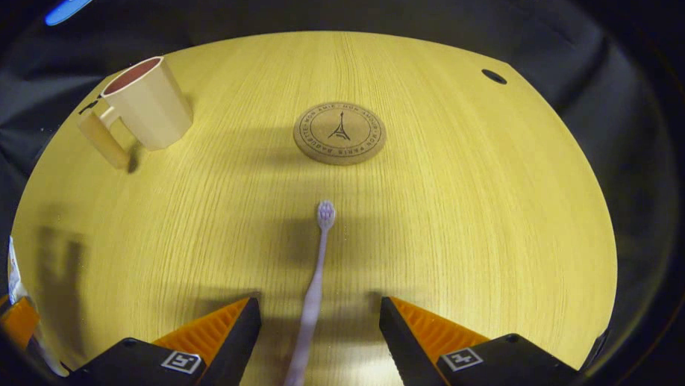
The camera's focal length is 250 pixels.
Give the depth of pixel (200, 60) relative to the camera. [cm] 32.5
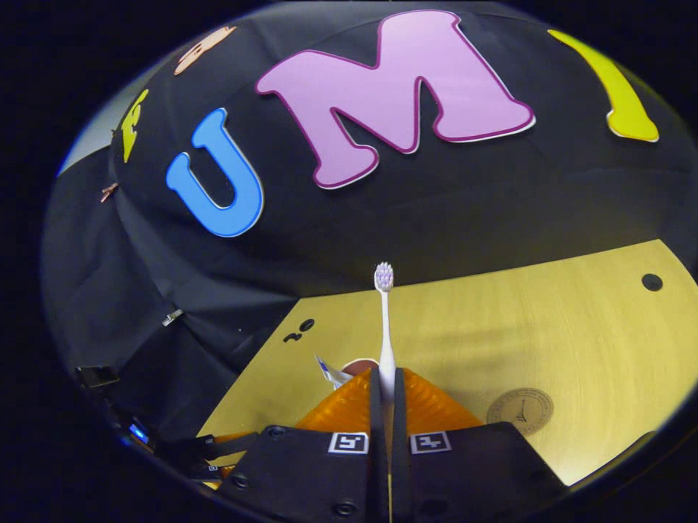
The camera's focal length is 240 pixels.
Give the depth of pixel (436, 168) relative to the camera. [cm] 31.0
